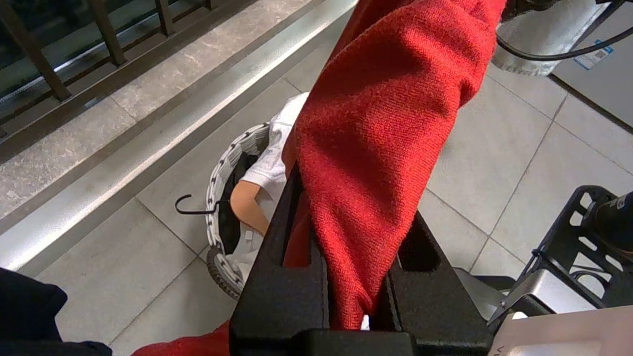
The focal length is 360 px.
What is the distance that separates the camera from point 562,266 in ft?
1.957

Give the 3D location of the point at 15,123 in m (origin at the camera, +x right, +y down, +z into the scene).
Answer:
(-0.575, -0.105, 0.671)

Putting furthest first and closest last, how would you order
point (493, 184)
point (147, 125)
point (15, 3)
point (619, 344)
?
point (493, 184), point (147, 125), point (15, 3), point (619, 344)

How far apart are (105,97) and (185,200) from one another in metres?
0.338

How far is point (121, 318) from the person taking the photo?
839 mm

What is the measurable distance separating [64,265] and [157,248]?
0.700ft

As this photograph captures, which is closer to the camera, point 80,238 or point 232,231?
point 232,231

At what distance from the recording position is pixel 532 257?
624 mm

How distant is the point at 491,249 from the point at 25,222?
3.959ft

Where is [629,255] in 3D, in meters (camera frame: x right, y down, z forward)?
(0.521, 0.129, 0.610)

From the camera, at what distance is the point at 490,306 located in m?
0.782

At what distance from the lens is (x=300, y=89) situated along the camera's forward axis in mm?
1256

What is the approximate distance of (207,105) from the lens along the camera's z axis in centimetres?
97.5

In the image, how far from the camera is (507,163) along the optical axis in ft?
4.213

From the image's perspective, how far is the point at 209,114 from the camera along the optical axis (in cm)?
100.4

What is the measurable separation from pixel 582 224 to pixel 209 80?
84.0 centimetres

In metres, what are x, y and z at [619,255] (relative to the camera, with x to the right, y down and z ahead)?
(0.510, 0.131, 0.616)

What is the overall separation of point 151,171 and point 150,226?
0.475 ft

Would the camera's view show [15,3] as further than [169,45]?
No

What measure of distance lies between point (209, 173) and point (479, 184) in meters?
0.879

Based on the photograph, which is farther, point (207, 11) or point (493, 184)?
point (493, 184)

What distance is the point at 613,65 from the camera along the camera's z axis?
132.3 cm

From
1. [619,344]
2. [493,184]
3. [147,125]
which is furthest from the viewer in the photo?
[493,184]
